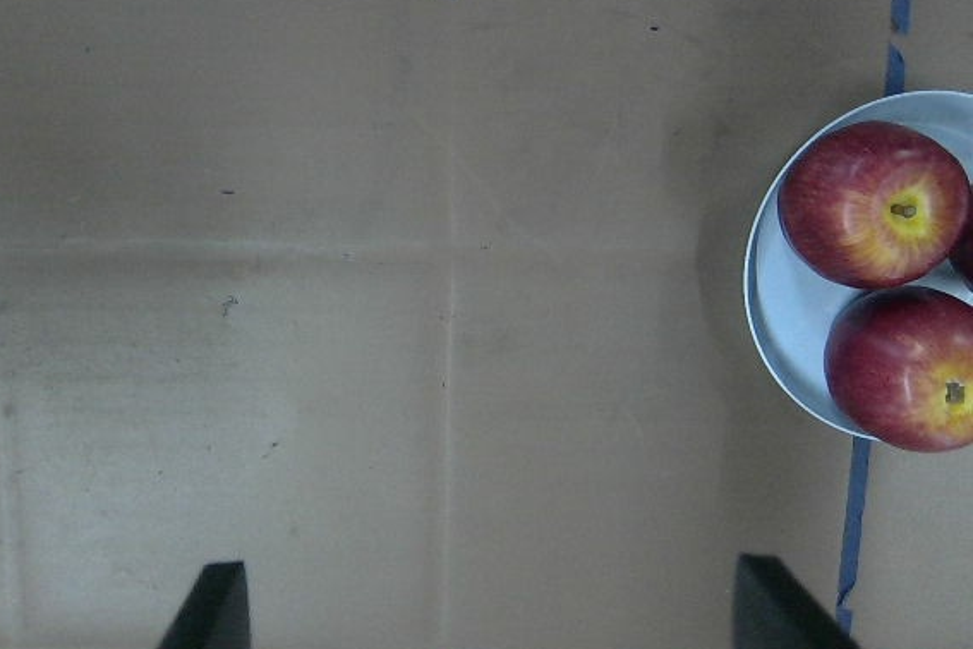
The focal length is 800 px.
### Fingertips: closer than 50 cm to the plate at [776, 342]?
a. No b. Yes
b

